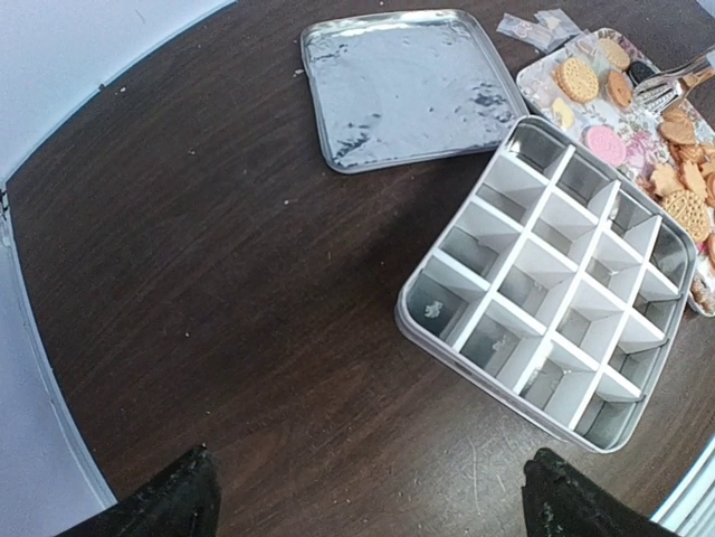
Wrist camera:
**Determine whether the spot at pixel (165, 118) or the spot at pixel (64, 326) is closer to the camera.**
the spot at pixel (64, 326)

**State how much farther from the camera the spot at pixel (580, 40) is than the spot at pixel (316, 514).**
2.8 inches

**Need depth of the spot at pixel (160, 274) from the camera.**
11.0 inches

**Report the depth value at the spot at pixel (132, 173).**
11.9 inches

